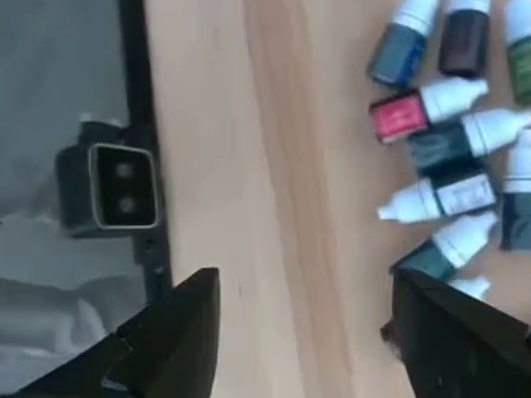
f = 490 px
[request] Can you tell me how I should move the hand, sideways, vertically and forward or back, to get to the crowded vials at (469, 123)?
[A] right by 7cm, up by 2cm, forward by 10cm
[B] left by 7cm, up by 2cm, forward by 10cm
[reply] A
